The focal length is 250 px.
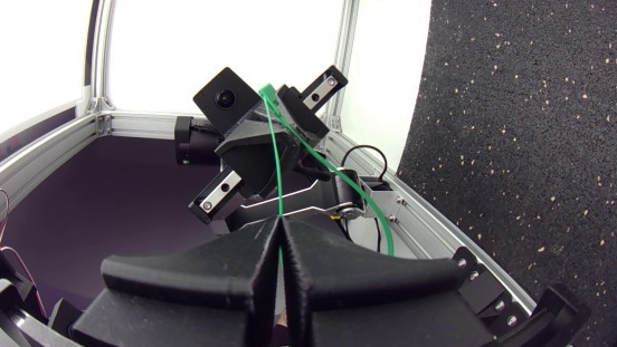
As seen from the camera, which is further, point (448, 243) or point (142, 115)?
point (142, 115)

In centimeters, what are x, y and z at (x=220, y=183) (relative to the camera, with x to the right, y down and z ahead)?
(-6.6, 0.8, 18.6)

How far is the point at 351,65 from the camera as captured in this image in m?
0.71

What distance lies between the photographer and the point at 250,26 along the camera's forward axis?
2.084ft

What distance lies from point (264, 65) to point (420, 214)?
590mm

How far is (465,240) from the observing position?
1.036 feet

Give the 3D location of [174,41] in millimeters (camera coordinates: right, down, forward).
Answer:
(-380, -379, 588)

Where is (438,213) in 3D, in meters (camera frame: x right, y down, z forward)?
(0.216, 0.069, 0.379)

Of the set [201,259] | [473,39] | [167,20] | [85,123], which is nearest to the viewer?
[201,259]

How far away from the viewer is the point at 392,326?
38mm

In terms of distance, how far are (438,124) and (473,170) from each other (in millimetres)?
106

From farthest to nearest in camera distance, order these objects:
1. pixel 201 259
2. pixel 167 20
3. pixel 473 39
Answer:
pixel 167 20 → pixel 473 39 → pixel 201 259

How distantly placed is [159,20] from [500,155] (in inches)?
33.44

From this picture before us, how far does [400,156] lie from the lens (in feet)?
1.66

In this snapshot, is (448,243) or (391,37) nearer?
(448,243)

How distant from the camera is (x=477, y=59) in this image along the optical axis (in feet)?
0.96

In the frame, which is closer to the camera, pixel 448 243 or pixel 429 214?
pixel 448 243

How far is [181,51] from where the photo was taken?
0.61m

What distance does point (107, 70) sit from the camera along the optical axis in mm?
547

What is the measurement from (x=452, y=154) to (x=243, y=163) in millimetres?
336

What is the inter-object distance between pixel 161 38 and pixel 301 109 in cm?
66.3

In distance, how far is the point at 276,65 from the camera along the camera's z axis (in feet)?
2.33

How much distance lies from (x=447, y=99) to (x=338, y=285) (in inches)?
16.55
